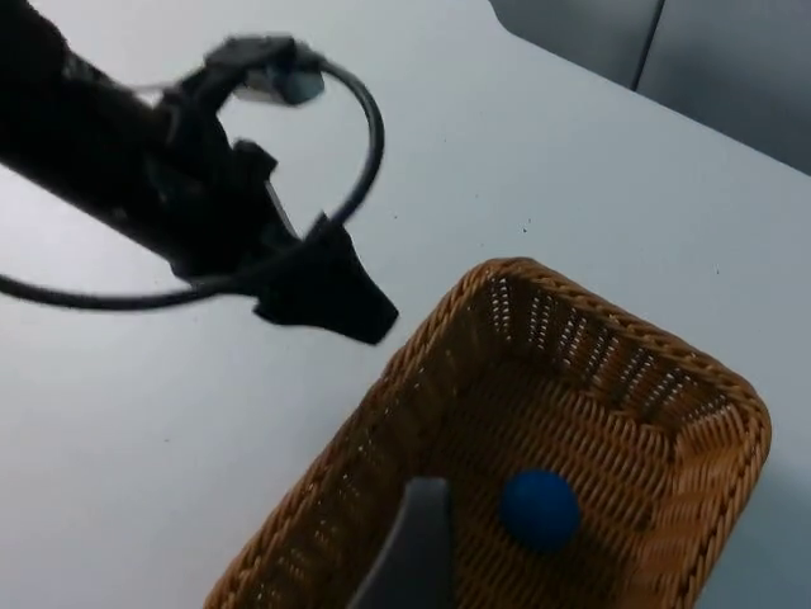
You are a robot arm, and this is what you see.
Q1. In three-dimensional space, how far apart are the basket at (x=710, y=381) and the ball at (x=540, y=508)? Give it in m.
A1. Straight line: 0.125 metres.

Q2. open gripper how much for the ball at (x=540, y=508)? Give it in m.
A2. 0.046 metres or so.

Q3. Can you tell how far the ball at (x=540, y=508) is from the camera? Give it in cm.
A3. About 43.4 centimetres from the camera.

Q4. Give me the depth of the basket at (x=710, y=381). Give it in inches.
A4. The camera is 17.8 inches from the basket at (x=710, y=381).

